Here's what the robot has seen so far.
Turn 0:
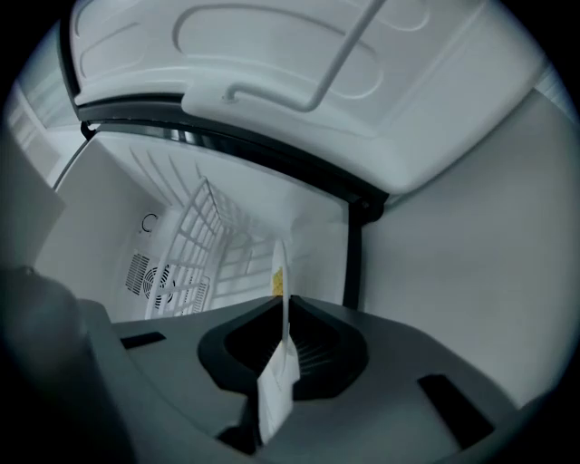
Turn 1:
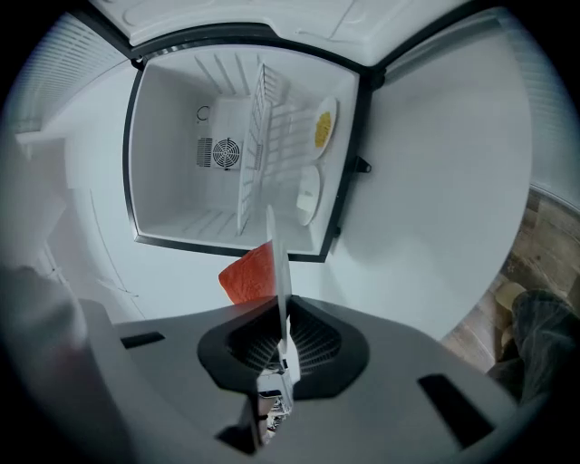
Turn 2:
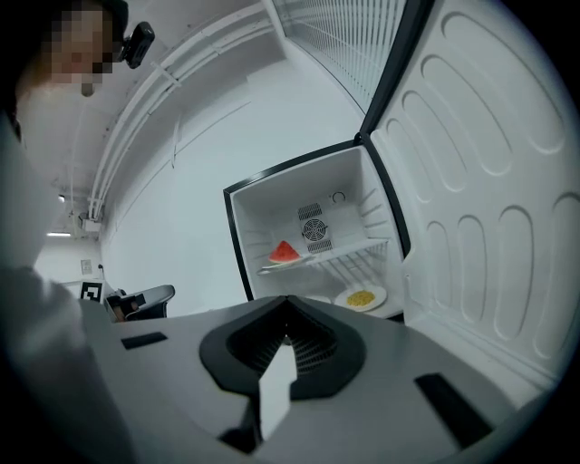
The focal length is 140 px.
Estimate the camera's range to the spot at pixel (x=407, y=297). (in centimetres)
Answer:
18.3
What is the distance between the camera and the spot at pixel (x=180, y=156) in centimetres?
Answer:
99.2
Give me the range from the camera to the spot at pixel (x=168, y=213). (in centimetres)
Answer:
98.7
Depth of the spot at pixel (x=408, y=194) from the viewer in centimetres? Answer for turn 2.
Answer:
18.8
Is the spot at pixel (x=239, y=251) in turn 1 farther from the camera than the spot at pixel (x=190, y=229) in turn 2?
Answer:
nope
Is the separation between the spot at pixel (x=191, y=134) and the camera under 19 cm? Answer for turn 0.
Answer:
yep
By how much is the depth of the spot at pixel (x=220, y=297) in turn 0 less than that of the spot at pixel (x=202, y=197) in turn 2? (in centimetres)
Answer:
60.0
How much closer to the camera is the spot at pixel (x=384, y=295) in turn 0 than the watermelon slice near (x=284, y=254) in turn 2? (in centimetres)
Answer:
26.4
